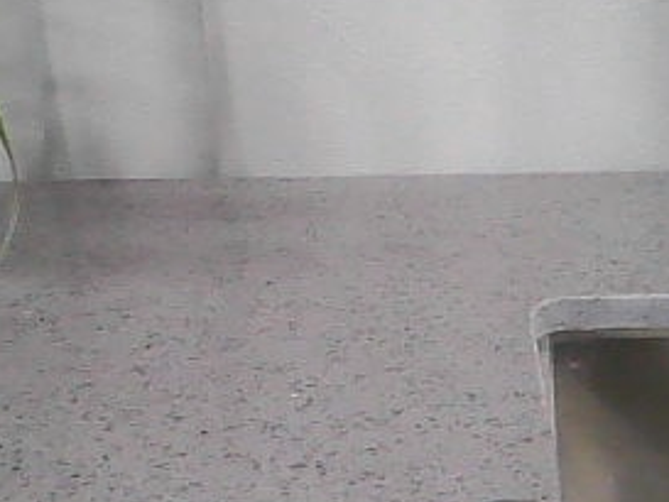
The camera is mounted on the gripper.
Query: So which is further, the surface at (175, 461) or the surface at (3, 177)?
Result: The surface at (3, 177)
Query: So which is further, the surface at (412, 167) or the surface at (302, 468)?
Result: The surface at (412, 167)
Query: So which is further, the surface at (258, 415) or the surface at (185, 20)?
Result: The surface at (185, 20)
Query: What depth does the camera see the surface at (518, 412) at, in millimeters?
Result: 399 millimeters
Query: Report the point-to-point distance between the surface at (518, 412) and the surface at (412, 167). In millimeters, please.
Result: 278 millimeters
